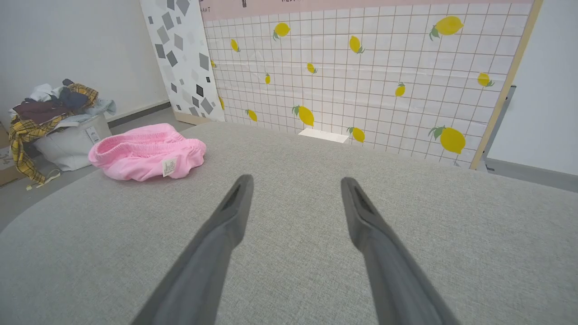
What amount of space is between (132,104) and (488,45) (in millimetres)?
2194

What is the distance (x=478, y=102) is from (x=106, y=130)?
71.73 inches

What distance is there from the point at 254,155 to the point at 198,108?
123.3 centimetres

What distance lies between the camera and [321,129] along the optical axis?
3.450 ft

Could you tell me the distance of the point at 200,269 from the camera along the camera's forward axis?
2.43 inches

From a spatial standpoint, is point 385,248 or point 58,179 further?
point 58,179

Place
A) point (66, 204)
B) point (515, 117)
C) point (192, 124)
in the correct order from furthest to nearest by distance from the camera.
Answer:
point (192, 124), point (515, 117), point (66, 204)

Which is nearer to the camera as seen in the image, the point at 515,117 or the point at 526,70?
the point at 526,70

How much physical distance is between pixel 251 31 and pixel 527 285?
1139mm

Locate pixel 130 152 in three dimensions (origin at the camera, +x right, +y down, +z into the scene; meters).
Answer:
(-0.284, -0.017, 0.397)

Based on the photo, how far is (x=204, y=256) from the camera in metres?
0.065

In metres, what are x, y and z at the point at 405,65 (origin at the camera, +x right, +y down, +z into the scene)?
(0.397, -0.327, 0.750)

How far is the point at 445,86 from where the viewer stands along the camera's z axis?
2.340ft

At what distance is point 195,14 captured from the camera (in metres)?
1.117

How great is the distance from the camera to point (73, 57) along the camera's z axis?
54.80 inches

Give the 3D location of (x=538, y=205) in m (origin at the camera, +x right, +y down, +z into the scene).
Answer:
(0.323, 0.057, 0.273)

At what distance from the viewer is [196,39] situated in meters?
1.194

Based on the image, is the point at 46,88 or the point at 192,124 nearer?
the point at 46,88

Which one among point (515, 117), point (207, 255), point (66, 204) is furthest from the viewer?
point (515, 117)

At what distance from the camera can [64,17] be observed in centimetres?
128.9

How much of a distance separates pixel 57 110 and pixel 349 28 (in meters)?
1.426

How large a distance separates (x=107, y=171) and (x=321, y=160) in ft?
1.272

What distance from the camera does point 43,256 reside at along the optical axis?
273 millimetres
